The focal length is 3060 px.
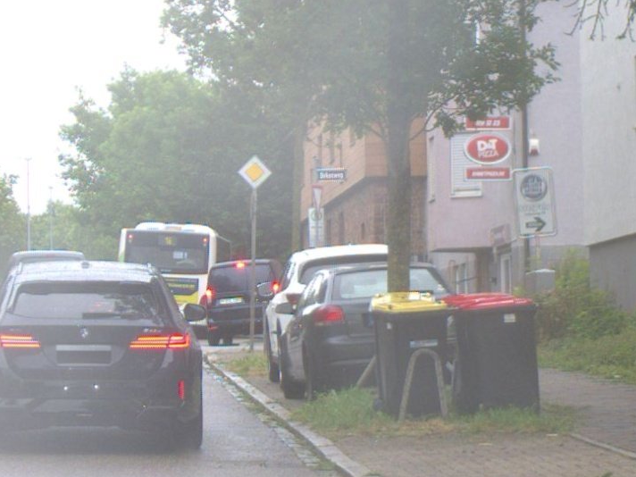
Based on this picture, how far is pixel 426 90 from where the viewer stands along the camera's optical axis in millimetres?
28130

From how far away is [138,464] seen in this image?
23.3m

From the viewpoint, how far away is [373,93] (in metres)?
28.1

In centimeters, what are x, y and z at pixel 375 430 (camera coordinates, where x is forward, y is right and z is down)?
(2591, 49, 161)

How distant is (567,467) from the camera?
21.6 meters

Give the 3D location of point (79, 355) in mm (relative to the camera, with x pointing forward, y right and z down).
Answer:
(23178, -1807, 876)

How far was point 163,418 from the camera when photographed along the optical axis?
2328cm

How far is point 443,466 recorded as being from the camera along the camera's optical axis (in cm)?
2220

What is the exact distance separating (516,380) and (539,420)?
81cm

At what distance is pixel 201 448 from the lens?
77.4 feet

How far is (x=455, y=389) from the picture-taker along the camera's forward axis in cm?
2655

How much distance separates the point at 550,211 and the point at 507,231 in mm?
12339

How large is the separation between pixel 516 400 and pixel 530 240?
124ft

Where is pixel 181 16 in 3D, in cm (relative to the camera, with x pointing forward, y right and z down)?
(5067, -225, -365)

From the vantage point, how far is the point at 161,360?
76.5 feet
